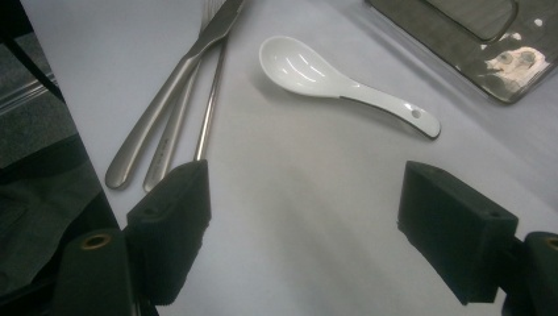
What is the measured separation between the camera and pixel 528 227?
16.2 centimetres

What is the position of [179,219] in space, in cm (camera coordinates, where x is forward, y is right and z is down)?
(7.4, -2.6, 1.6)

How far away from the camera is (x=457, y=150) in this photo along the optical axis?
0.185 meters

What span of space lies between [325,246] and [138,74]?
194 mm

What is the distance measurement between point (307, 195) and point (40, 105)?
119.7 cm

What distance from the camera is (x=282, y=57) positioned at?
0.689 feet

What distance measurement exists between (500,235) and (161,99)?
8.03 inches

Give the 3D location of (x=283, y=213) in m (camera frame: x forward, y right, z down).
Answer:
(0.173, 0.003, 0.034)

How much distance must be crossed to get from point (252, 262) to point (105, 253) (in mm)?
111

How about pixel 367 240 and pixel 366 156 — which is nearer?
pixel 367 240

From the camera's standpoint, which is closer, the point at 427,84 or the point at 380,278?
the point at 380,278

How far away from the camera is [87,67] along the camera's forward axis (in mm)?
234

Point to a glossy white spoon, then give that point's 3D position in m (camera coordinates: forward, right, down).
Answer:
(342, 79), at (0.202, 0.045, -0.056)

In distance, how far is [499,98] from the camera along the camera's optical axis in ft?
0.635

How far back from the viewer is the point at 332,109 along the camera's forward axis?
204 mm

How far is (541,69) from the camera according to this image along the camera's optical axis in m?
0.165

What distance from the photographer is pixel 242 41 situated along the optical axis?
239 millimetres
